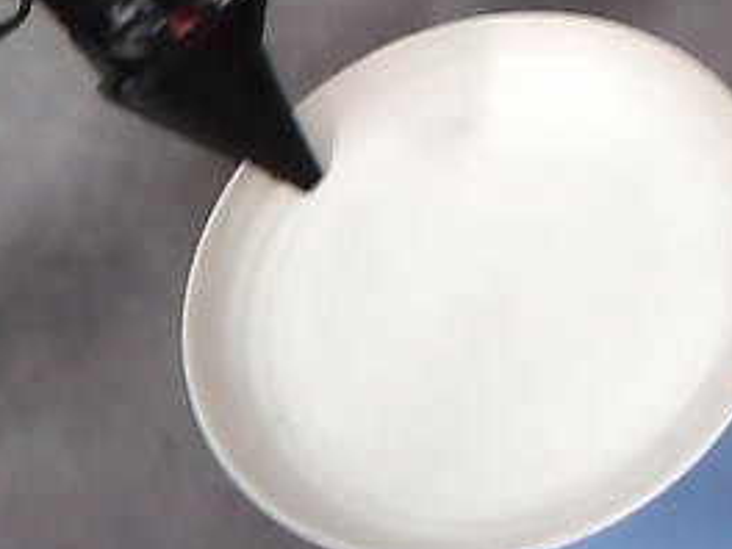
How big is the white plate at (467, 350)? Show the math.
Actual span ≈ 19.5 cm
Edges: (269, 512), (708, 73)
Span in pixels = √((708 − 269)² + (512 − 73)²) = 621 px
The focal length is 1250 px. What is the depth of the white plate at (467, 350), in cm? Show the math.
Distance = focal length × actual span ÷ span in pixels = 1250 × 19.5 ÷ 621 = 39.3 cm
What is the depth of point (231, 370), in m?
0.421
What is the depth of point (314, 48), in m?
0.698
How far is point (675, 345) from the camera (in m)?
0.383
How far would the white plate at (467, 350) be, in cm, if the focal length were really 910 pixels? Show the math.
Distance = focal length × actual span ÷ span in pixels = 910 × 19.5 ÷ 621 = 28.6 cm
